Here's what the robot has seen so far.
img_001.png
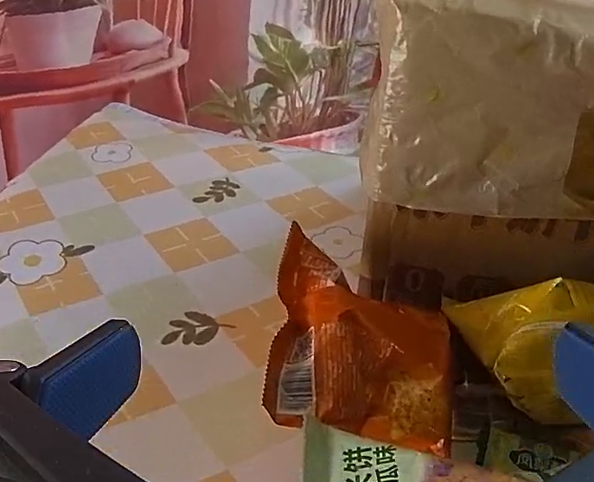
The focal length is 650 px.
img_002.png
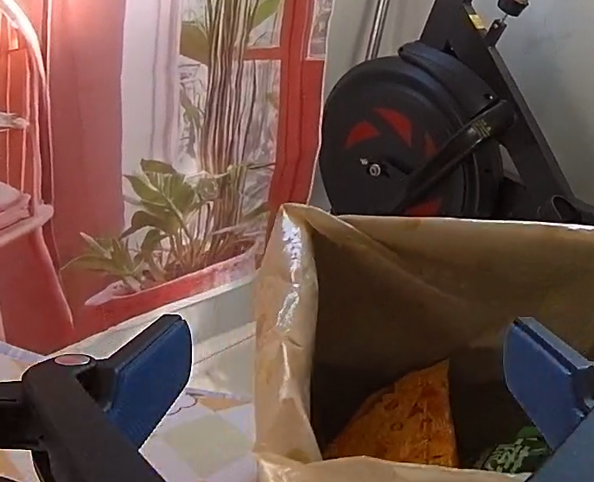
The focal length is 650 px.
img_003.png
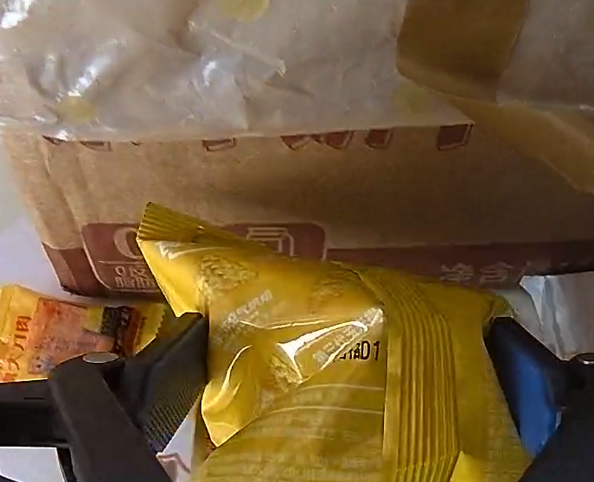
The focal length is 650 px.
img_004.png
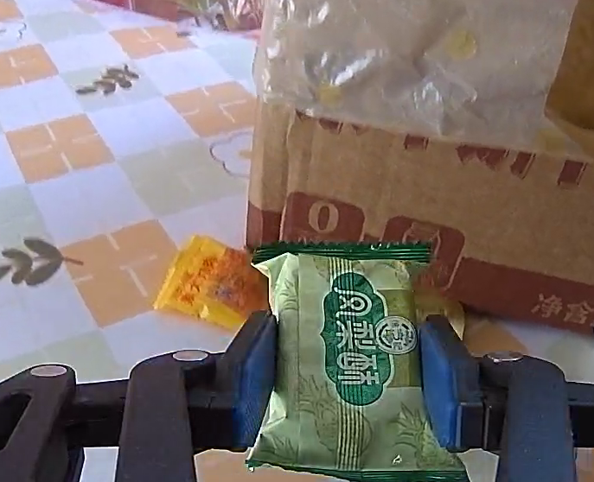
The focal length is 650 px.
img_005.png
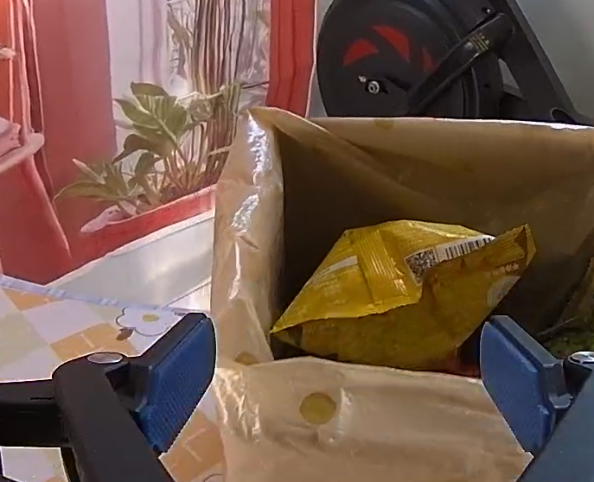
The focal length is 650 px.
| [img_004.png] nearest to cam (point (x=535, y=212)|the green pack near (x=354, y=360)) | green pack near (x=354, y=360) |
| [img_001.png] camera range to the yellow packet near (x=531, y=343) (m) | 0.298 |
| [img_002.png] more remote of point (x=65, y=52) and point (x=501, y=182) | point (x=501, y=182) |
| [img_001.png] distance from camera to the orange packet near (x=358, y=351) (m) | 0.313 |
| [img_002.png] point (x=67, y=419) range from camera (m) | 0.083 |
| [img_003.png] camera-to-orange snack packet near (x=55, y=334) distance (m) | 0.209 |
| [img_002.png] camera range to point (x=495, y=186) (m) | 1.246 |
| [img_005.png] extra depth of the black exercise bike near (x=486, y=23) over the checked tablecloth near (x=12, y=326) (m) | 0.581 |
